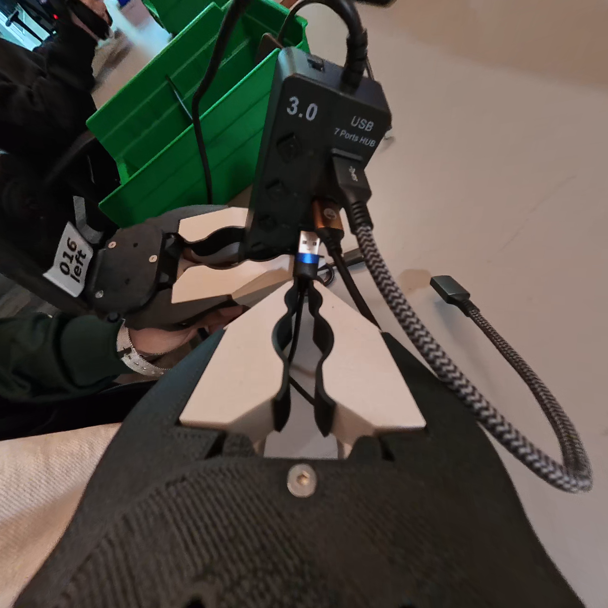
[INFO] camera-to-surface at <574, 483> distance: 73 millimeters
[INFO] the surface at <21, 430> minus the surface at <275, 132> depth: 147 millimeters
[INFO] more remote of the surface at <31, 238> and the surface at <332, 147>: the surface at <31, 238>
[INFO] closer: the surface at <231, 413> or the surface at <606, 484>: the surface at <231, 413>
[INFO] true distance the surface at <231, 413> to the surface at <31, 238>: 149 millimeters
